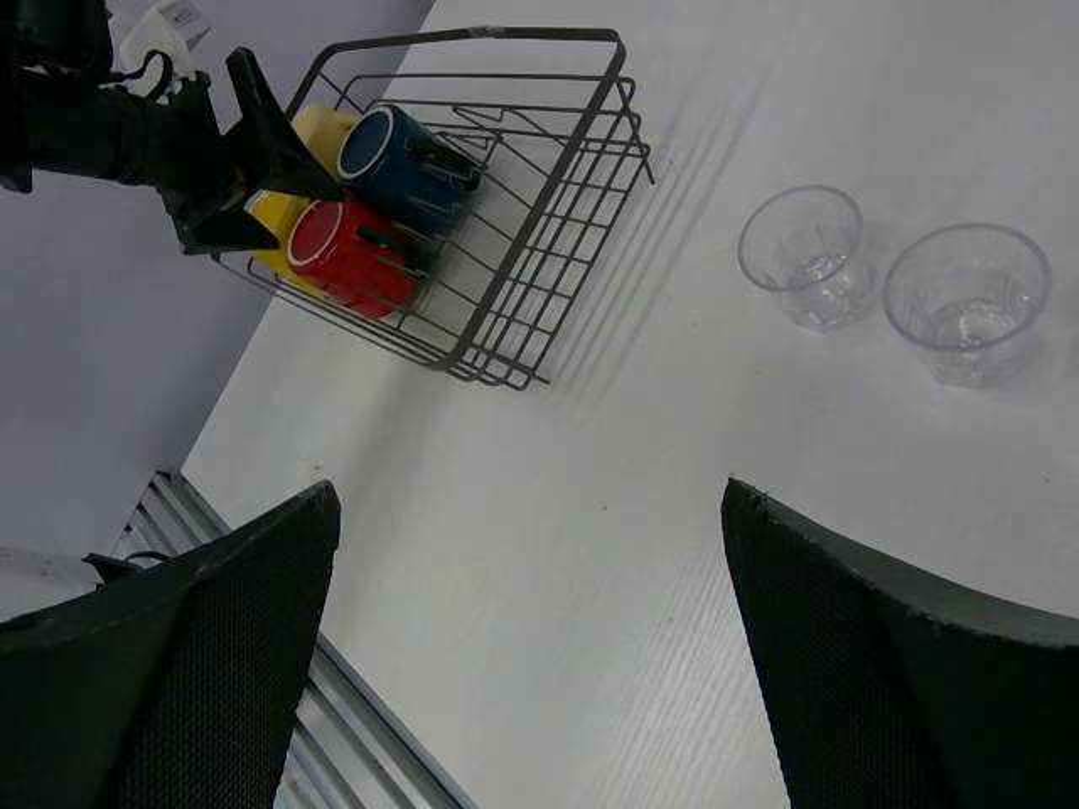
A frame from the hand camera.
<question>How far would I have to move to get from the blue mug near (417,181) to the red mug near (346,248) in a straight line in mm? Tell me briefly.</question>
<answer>85 mm or so.</answer>
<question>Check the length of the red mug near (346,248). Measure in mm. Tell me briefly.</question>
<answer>114 mm end to end.</answer>
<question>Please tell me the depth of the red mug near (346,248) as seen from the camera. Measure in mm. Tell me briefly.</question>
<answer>Close to 540 mm.</answer>
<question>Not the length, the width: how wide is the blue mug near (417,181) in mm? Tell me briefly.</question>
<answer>About 78 mm.</answer>
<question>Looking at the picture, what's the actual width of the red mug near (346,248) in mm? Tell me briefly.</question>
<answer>It measures about 81 mm.</answer>
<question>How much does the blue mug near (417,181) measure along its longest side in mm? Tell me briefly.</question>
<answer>Around 114 mm, longest side.</answer>
